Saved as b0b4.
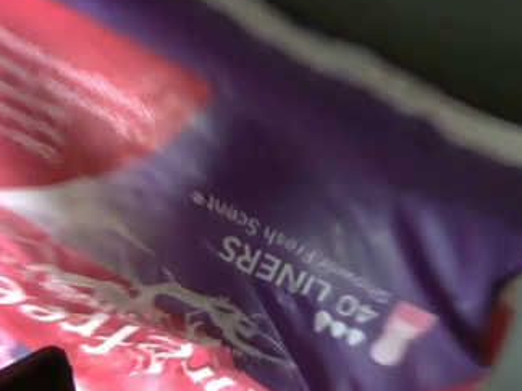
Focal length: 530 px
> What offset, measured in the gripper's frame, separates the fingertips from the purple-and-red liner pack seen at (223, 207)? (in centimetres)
2.5 to the left, then 1.8 up, then 3.3 forward
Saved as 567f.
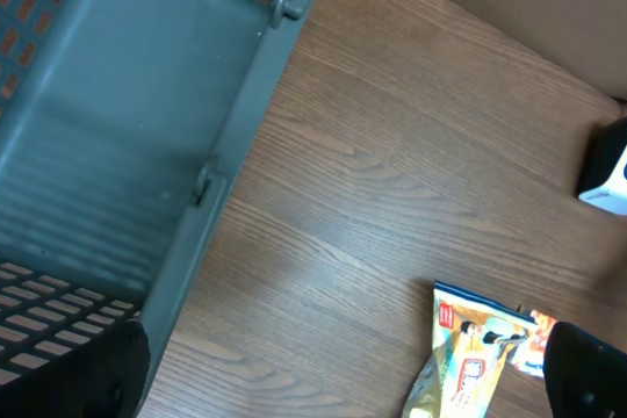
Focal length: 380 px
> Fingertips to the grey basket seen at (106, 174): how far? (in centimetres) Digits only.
43.0
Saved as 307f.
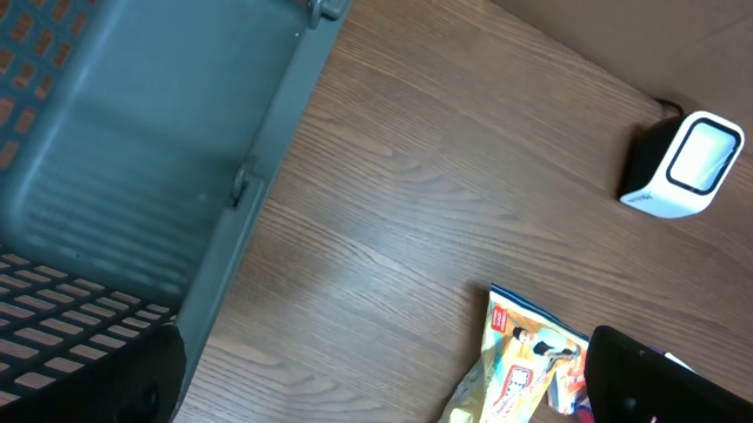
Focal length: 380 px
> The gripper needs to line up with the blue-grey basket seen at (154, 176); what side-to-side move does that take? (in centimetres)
23.7 to the left
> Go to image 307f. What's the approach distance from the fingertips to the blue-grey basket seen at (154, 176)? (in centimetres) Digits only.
30.5
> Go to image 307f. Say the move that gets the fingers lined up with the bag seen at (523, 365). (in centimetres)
16.3 to the right, then 26.8 down
